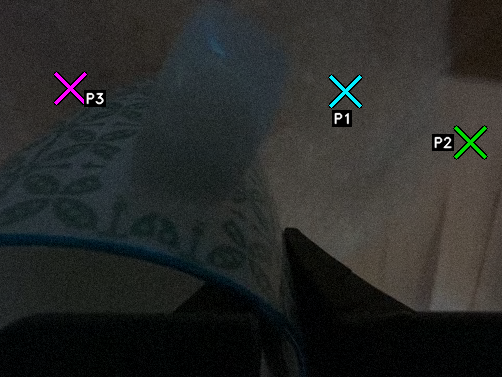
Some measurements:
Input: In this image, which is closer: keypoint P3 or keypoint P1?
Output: Keypoint P3
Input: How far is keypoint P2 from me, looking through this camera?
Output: Roughly 0.213 metres
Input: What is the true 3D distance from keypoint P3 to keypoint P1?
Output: Roughly 0.125 metres
